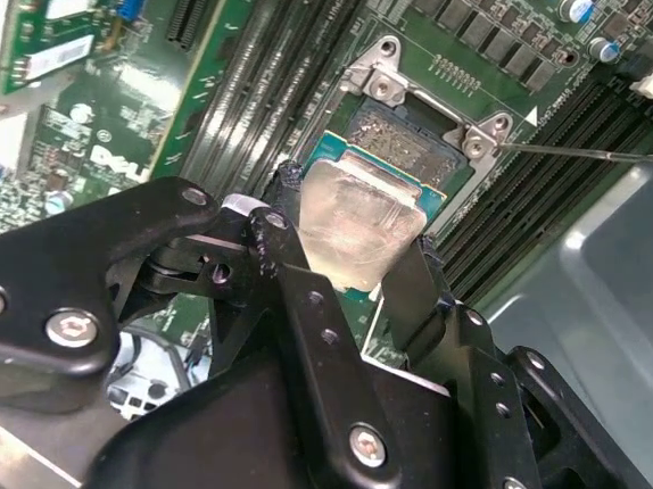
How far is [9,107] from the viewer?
0.395 ft

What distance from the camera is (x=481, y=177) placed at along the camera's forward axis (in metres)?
0.20

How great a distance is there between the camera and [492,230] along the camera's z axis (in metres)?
0.21

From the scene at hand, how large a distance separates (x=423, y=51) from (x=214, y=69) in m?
0.08

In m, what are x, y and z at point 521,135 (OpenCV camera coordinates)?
(0.081, -0.045, 0.188)

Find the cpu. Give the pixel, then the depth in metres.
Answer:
(357, 215), 0.144 metres

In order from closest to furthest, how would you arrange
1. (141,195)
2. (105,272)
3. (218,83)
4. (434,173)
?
1. (105,272)
2. (141,195)
3. (218,83)
4. (434,173)

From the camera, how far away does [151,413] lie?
2.38 inches

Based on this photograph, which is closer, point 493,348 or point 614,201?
point 493,348

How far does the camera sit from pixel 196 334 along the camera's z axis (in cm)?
25.0

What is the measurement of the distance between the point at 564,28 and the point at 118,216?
16.6 cm

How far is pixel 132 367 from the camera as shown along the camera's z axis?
0.28 meters

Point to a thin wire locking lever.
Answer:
(596, 155)

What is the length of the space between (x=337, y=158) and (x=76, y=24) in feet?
0.27

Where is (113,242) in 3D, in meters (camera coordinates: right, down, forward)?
(-0.037, 0.000, 0.078)

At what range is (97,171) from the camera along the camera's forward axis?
0.639 ft

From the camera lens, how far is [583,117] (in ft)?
0.60

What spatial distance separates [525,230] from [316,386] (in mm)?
174

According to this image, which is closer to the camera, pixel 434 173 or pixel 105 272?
pixel 105 272
